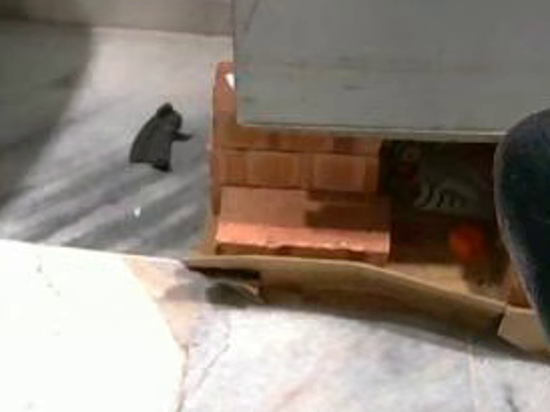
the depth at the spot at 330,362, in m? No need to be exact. Its depth is about 0.93 m.
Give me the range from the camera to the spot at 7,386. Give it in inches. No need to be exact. Close to 36 in.
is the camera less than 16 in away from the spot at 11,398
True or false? false
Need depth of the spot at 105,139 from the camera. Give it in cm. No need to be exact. That's 117 cm.
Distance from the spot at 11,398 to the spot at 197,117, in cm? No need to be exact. Somewhere around 49 cm.
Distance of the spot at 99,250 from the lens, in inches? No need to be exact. It's roughly 41 in from the lens.
